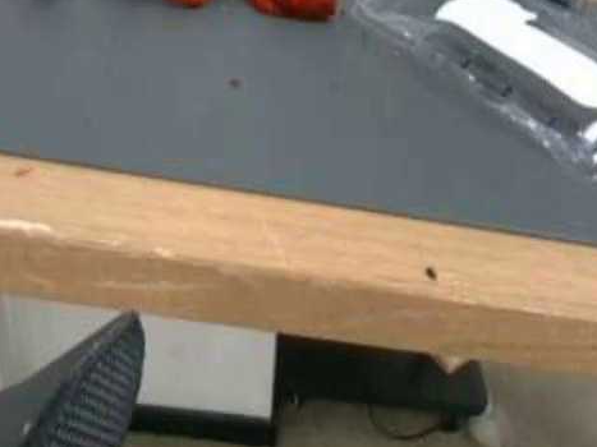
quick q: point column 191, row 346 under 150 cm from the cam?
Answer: yes
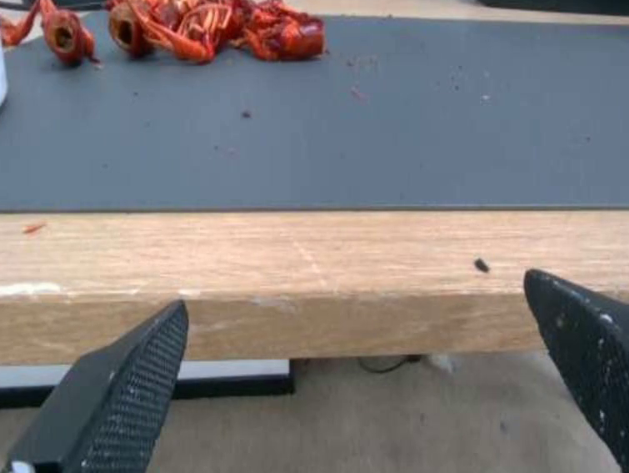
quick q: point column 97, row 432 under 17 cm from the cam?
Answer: yes
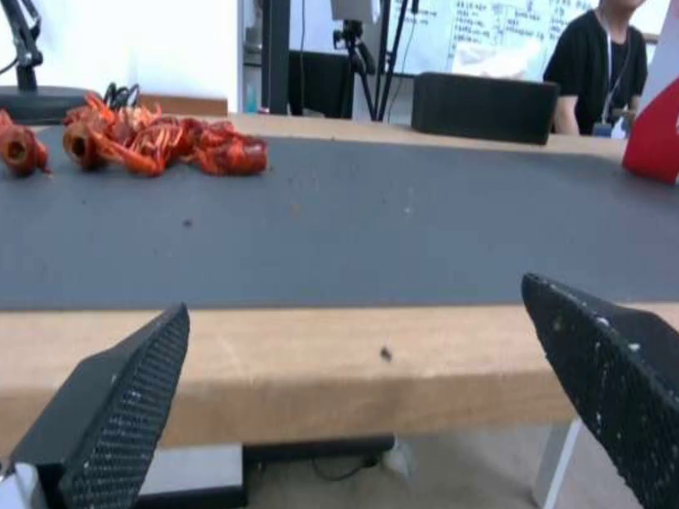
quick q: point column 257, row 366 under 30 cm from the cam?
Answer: yes
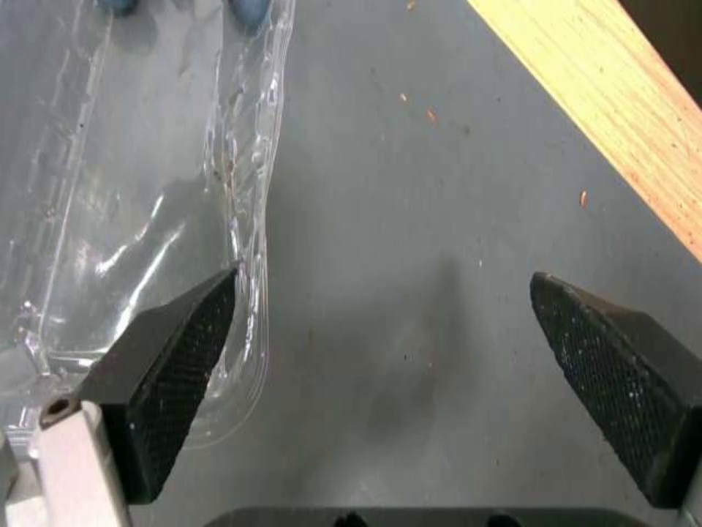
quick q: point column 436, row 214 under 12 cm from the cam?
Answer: no
